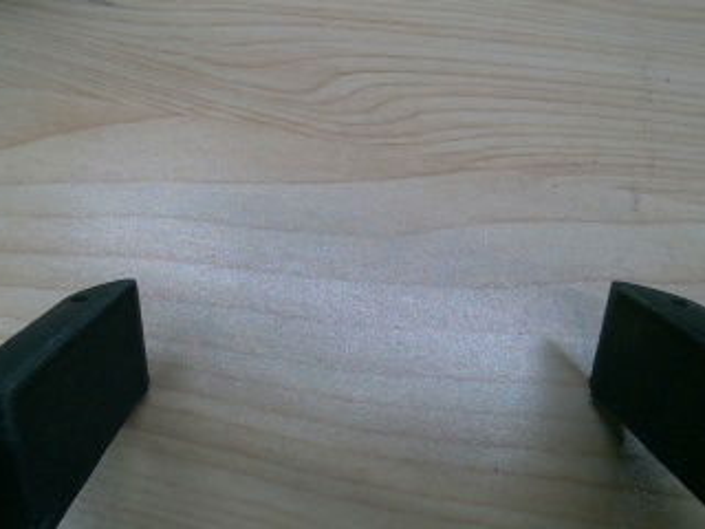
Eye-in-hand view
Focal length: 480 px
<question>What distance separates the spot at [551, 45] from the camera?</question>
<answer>0.105 m</answer>
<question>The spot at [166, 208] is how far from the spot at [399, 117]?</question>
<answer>0.048 m</answer>
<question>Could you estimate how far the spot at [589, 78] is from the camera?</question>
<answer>0.101 m</answer>
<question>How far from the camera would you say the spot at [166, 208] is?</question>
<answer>0.083 m</answer>
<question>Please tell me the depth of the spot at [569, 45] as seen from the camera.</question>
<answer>0.105 m</answer>
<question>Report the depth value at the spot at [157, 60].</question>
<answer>0.098 m</answer>
